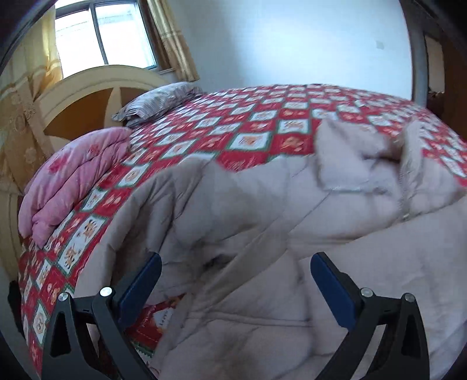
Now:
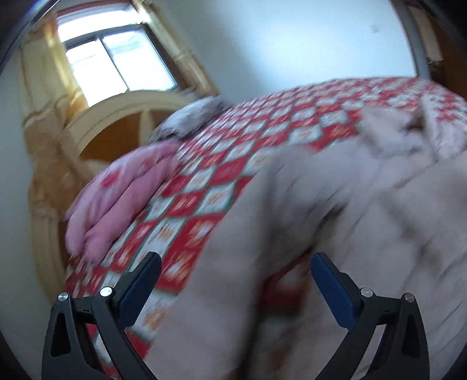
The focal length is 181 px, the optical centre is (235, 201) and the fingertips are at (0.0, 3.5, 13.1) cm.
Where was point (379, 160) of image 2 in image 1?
[323, 193]
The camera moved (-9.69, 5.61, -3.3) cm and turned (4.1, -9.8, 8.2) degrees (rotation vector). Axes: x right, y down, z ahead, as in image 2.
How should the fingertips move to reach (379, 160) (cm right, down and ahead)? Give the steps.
Match in image 1: (323, 193)
Lens distortion: too large to triangulate
Estimated depth: about 21.3 cm
Right of the camera: about 22.9 cm
Down from the camera: about -6.6 cm
From the fingertips = (right, down, depth) - fingertips = (22.9, -6.6, 21.3) - (0.0, 3.5, 13.1) = (22.9, -10.1, 8.2) cm
Between the fingers? no
